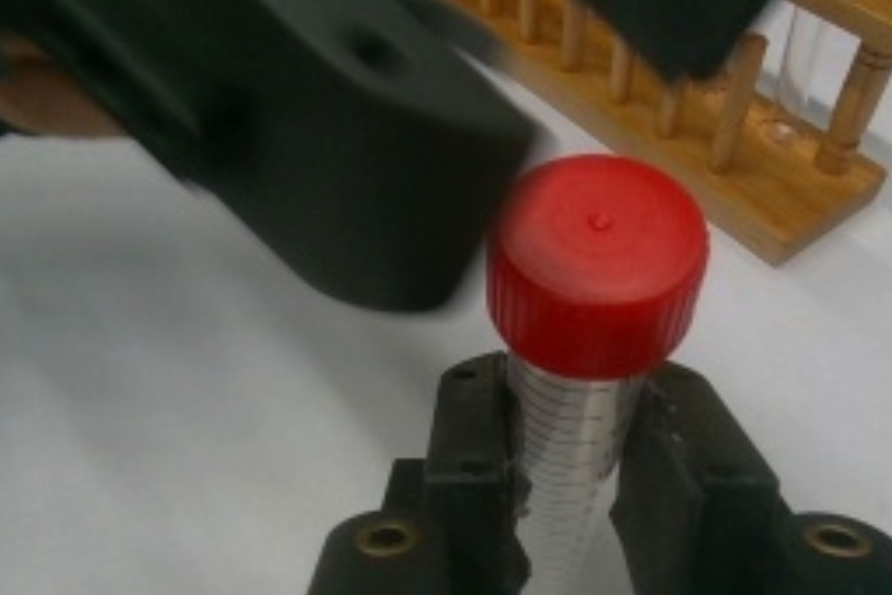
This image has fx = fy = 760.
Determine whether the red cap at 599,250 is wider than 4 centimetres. no
